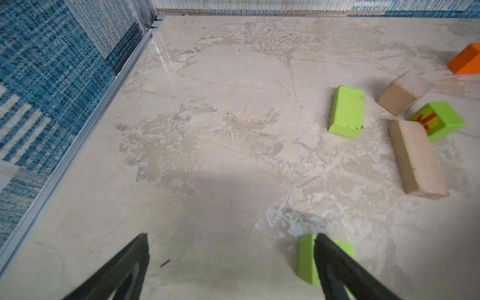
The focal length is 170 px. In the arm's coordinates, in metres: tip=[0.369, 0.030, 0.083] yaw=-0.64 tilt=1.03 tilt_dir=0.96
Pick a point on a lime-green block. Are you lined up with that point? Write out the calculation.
Lime-green block: at (306, 259)
Spot straight below the gripper: (235, 246)
Offset right in the picture: about 0.053 m
Offset up in the picture: about -0.009 m
Picture right, in the arm's axes = (cos(yaw), sin(yaw)) = (cos(-0.64), sin(-0.64)) = (0.802, -0.597)
Picture up, in the arm's axes = (-sin(yaw), cos(yaw)) = (0.597, 0.802)
Move = offset right * picture right + offset up * picture up = 0.053 * (0.802, -0.597) + (-0.009) * (0.597, 0.802) = (0.037, -0.039) m
New position = tip + move = (0.369, 0.030) + (0.037, -0.039) = (0.406, -0.009) m
Distance to move = sqrt(0.037^2 + (-0.039)^2) = 0.054 m
Lined up (within 0.02 m)? 0.054 >= 0.02, so no
